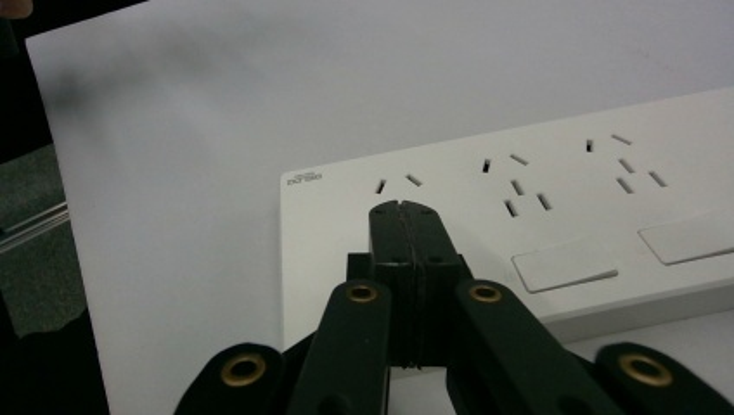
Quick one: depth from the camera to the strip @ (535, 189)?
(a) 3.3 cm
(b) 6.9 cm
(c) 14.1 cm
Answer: c
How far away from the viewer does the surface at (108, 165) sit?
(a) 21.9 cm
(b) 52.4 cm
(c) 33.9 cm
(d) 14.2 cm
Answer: a
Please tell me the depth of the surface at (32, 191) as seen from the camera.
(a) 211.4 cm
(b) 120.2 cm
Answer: b
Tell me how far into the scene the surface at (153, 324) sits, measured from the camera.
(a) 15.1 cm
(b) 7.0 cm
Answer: a
